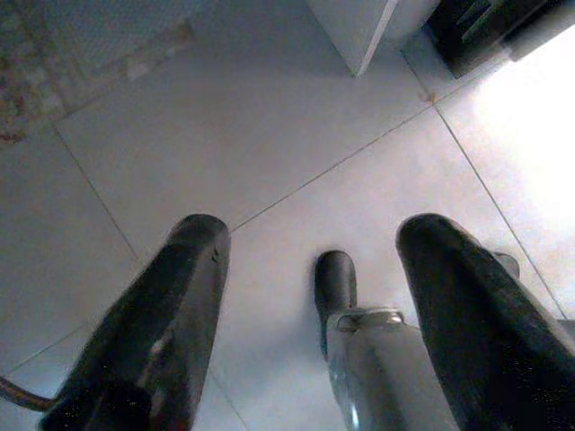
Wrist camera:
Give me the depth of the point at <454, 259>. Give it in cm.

7.6 cm

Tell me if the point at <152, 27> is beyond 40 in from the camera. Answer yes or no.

no

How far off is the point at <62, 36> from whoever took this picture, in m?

0.638 m

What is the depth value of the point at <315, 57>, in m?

0.616 m

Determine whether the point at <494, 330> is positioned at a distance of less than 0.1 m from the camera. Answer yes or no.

yes

